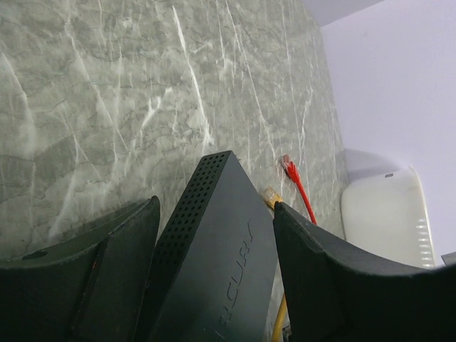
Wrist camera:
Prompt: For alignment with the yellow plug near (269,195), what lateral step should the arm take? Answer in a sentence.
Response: The arm's lateral step to align the jaws with the yellow plug near (269,195) is 4.8 cm to the right.

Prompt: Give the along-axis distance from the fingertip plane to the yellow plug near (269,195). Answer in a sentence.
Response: The gripper's remaining advance to be level with the yellow plug near (269,195) is 8.1 cm.

